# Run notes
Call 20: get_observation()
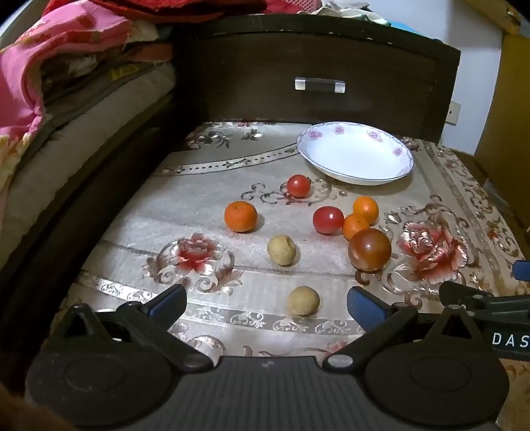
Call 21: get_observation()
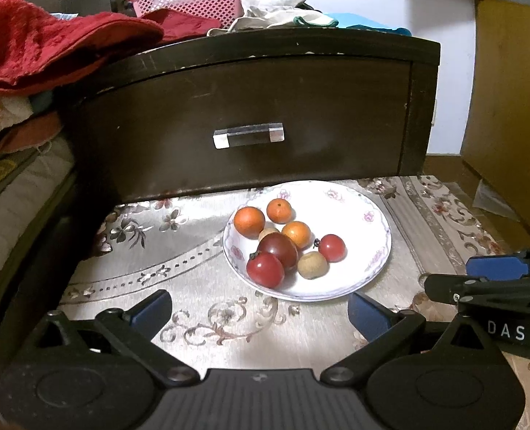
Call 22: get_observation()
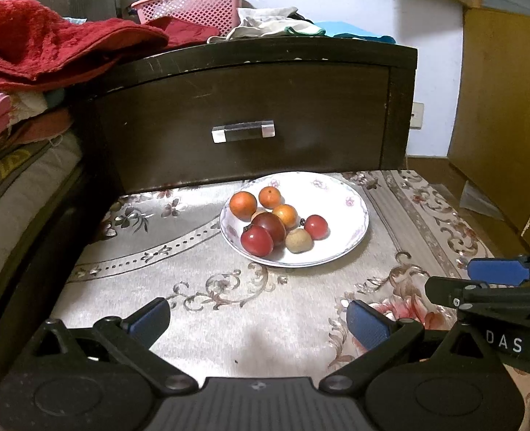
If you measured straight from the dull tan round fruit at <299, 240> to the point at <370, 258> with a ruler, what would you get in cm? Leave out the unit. 8.6
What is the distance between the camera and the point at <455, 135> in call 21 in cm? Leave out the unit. 73.0
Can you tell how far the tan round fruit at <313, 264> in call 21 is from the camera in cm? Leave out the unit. 25.1
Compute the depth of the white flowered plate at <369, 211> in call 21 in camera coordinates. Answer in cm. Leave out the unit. 29.8
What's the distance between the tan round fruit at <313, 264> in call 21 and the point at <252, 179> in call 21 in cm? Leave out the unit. 17.9
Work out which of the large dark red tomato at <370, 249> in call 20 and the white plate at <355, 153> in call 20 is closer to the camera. large dark red tomato
